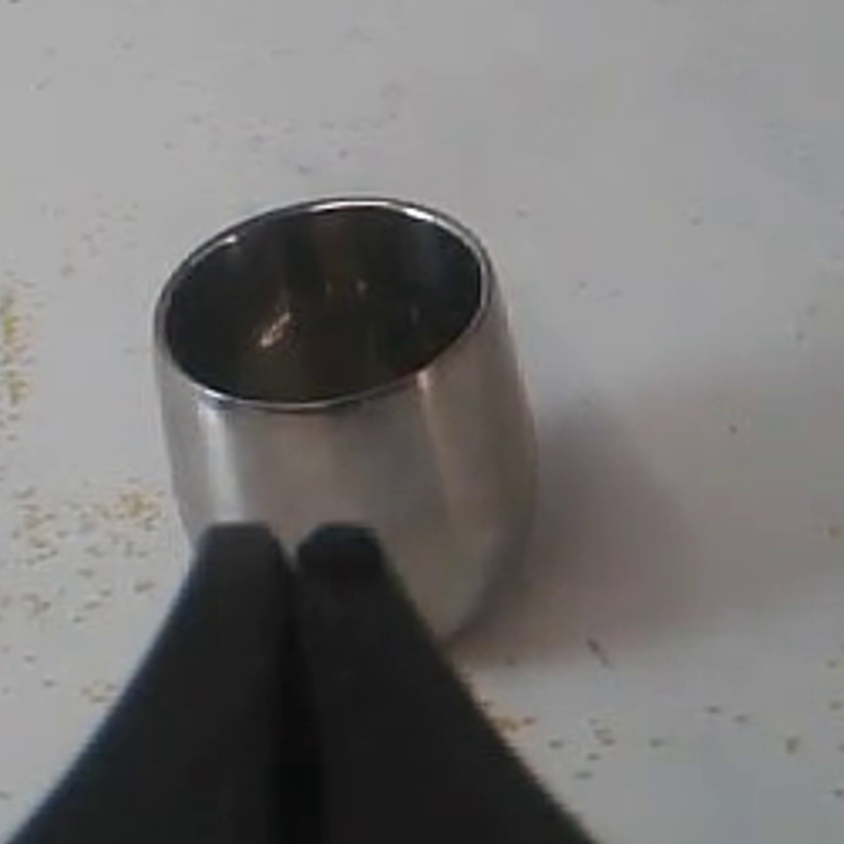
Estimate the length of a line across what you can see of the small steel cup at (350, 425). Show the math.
Real span: about 7.1 cm
Edge pixels: (169, 459), (523, 393)
Span in the image = sqrt((523 - 169)^2 + (459 - 393)^2) = 360 px
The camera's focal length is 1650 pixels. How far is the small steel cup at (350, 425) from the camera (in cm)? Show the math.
Distance from the camera = focal length * real span / span in the image = 1650 * 7.1 / 360 = 32.5 cm
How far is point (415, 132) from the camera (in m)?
0.504
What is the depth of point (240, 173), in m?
0.501
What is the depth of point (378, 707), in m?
0.089
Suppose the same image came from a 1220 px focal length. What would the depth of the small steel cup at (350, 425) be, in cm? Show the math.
Distance from the camera = focal length * real span / span in the image = 1220 * 7.1 / 360 = 24.1 cm
